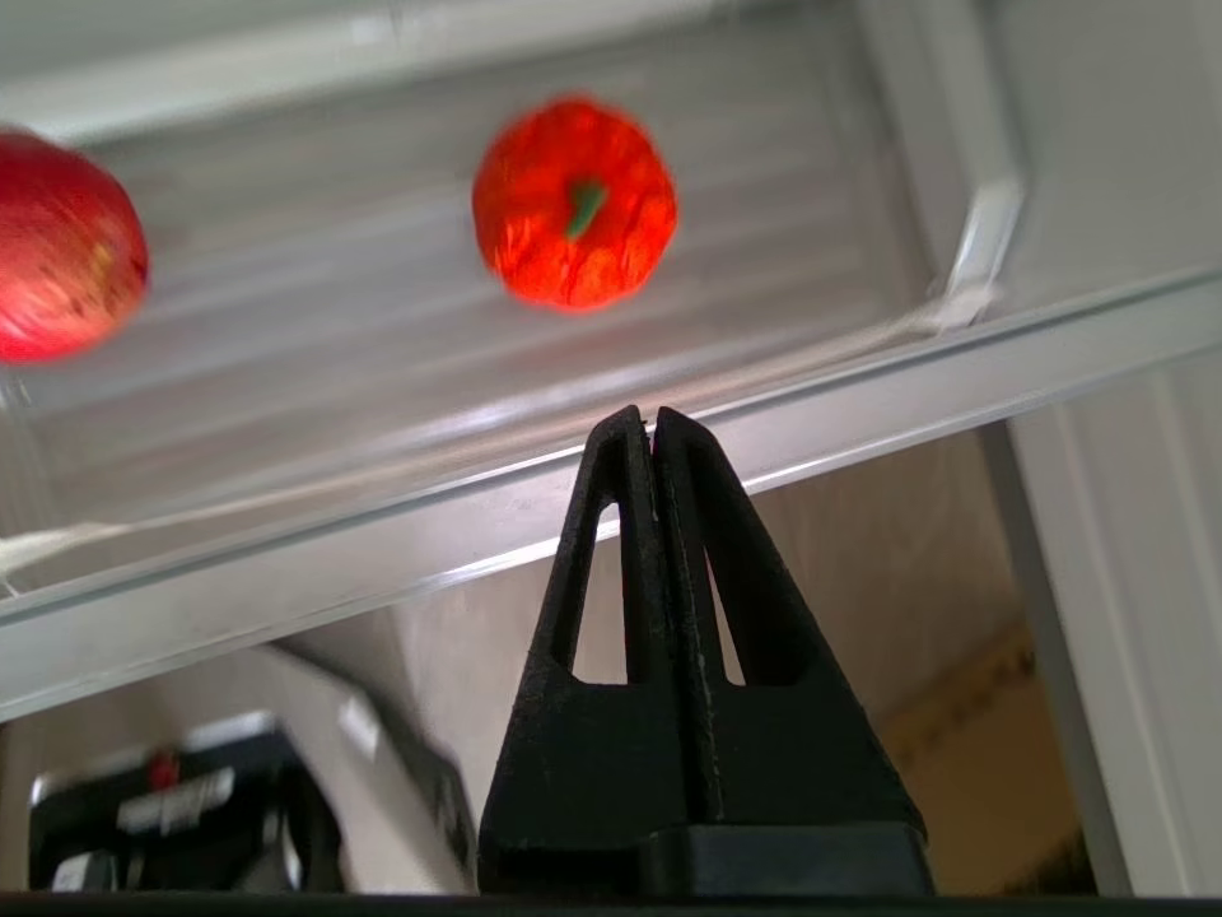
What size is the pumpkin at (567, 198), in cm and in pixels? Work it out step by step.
Actual size ≈ 7.2 cm
Endpoints: (525, 114), (617, 298)
Apparent size = √((617 − 525)² + (298 − 114)²) = 206 px
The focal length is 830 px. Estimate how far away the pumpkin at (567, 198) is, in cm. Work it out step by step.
Distance = focal length × actual size / apparent size = 830 × 7.2 / 206 = 29.0 cm
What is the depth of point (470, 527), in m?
0.211
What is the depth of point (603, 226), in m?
0.291
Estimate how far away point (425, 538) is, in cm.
21.0
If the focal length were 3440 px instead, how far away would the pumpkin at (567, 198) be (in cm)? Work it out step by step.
Distance = focal length × actual size / apparent size = 3440 × 7.2 / 206 = 120.2 cm
